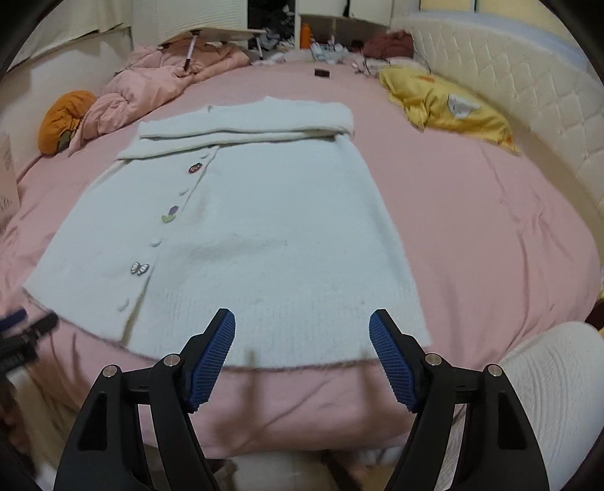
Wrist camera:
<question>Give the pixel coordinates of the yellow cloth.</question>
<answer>446,102</answer>
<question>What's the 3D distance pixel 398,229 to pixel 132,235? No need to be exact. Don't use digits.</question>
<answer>Twenty-nine centimetres.</answer>
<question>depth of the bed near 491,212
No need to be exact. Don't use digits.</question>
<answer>Twenty-six centimetres.</answer>
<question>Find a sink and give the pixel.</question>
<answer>Not in the image.</answer>
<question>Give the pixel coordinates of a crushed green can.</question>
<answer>Not in view.</answer>
